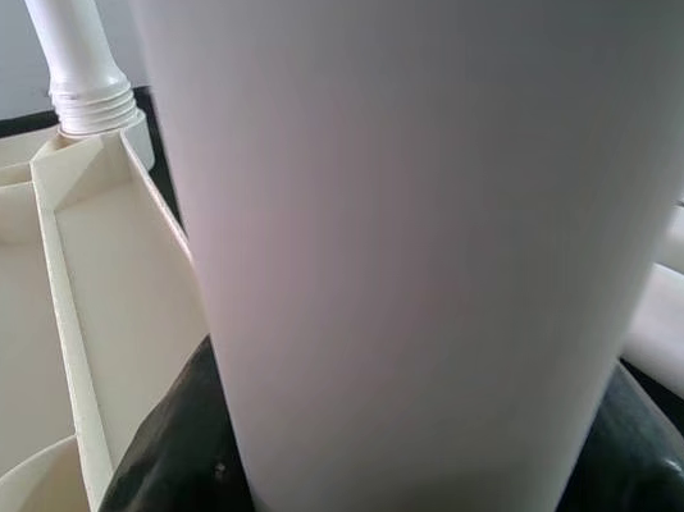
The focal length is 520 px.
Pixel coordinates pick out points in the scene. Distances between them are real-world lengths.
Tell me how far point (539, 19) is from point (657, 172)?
0.062 ft

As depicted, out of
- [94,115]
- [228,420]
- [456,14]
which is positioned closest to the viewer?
[456,14]

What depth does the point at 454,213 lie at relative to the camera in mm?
47

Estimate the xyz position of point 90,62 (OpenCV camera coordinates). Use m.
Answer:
(-0.154, -0.119, 0.315)

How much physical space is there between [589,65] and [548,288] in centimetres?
2.1

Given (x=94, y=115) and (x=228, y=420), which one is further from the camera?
(x=94, y=115)

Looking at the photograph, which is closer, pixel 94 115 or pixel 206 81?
pixel 206 81

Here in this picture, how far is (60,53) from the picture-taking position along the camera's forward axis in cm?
30.6

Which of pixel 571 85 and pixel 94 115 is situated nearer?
pixel 571 85

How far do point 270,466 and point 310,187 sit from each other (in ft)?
0.103

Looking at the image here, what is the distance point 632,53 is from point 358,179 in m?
0.024

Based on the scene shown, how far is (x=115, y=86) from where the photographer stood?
331 millimetres

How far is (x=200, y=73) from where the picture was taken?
0.046 metres

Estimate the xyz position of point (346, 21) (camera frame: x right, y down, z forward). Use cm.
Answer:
(0.0, -1.8, 4.0)

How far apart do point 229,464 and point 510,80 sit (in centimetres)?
4.9

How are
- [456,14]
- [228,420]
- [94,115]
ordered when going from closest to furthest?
[456,14]
[228,420]
[94,115]

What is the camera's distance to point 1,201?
30.2 centimetres

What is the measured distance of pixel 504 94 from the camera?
0.042 metres

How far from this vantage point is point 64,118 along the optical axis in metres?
0.321

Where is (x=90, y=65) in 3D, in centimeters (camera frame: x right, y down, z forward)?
(-15.4, -11.6, 31.5)

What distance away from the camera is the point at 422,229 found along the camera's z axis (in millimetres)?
48

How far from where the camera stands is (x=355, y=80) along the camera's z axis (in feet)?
0.138
